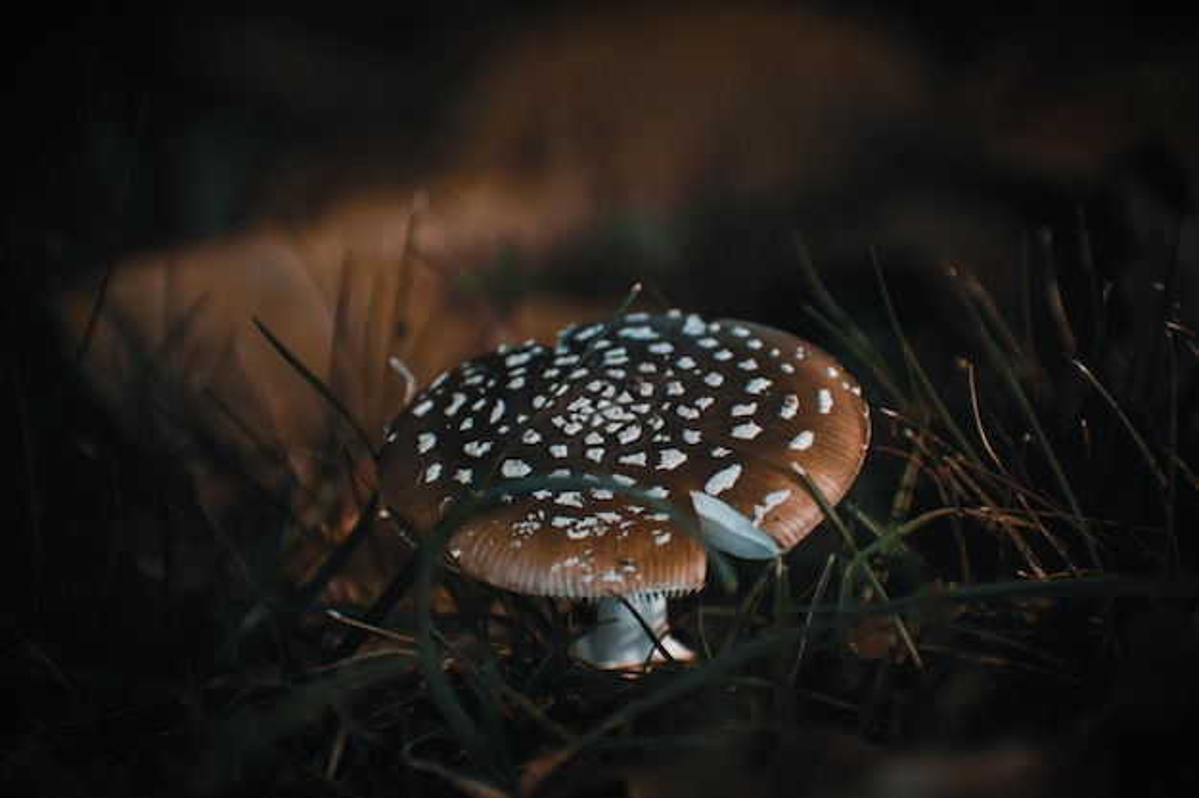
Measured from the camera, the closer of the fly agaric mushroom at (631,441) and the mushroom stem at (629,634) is the fly agaric mushroom.
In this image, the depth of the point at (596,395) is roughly 21.5 cm.
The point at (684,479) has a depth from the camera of 19.7 cm.
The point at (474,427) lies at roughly 21.7 cm from the camera.
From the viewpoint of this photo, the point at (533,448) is 20.5 cm away.
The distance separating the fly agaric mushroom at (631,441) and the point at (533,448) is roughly 1.8 cm.
